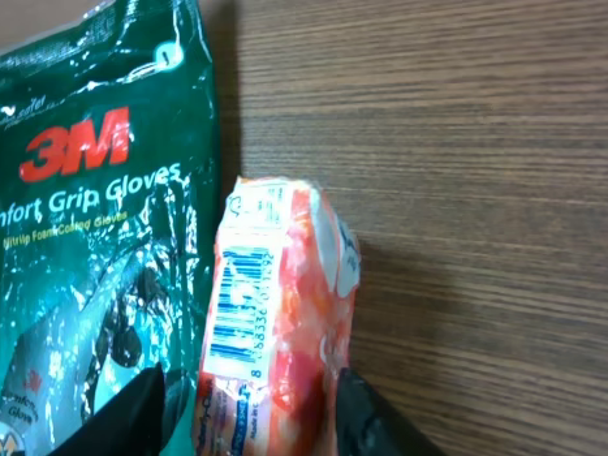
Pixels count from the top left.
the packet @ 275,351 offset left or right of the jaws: right by 0.6cm
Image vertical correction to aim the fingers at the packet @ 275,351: up
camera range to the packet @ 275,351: 8.9cm
